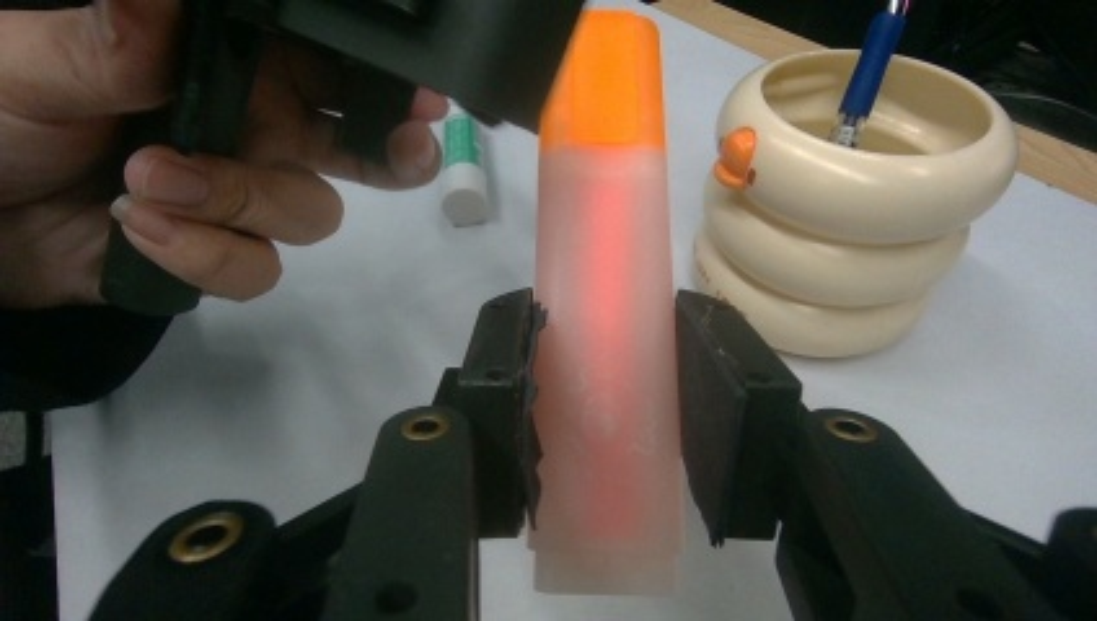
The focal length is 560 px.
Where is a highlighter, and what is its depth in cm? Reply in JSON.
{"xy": [606, 534], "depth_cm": 8.2}
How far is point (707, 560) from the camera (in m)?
0.192
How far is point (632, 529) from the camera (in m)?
0.082
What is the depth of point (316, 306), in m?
0.281
